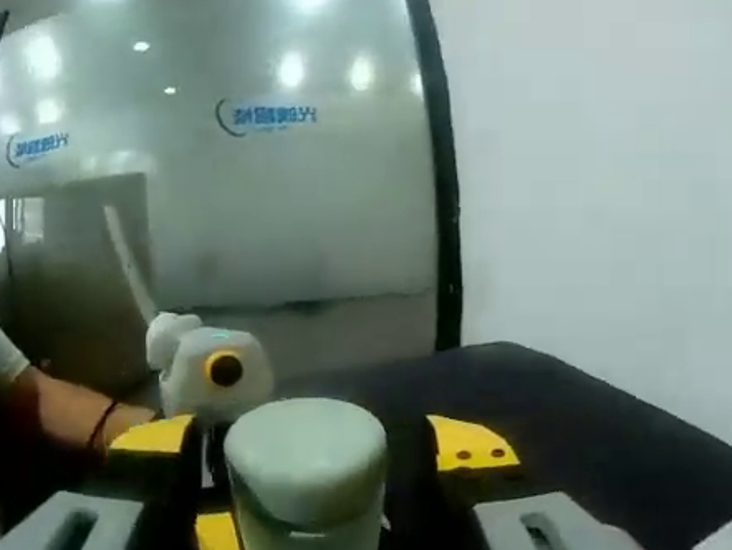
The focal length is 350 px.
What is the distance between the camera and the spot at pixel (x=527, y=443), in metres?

0.342

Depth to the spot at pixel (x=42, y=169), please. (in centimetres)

57.4

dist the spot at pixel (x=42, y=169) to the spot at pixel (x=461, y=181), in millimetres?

1087

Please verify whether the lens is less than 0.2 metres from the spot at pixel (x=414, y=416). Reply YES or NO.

NO.

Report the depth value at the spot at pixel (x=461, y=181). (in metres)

0.826

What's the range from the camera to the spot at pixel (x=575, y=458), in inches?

11.6

